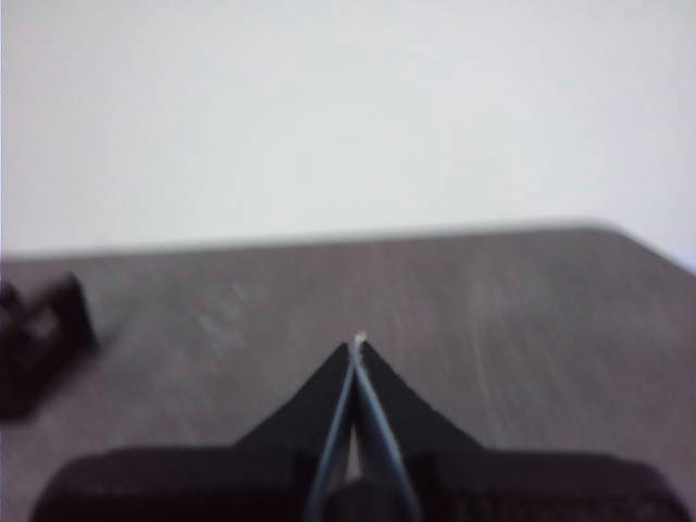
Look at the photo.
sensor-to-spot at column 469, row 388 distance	40 cm.
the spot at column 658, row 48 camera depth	68 cm.
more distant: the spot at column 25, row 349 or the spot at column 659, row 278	The spot at column 659, row 278.
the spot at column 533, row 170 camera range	74 cm.
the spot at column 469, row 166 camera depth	74 cm.
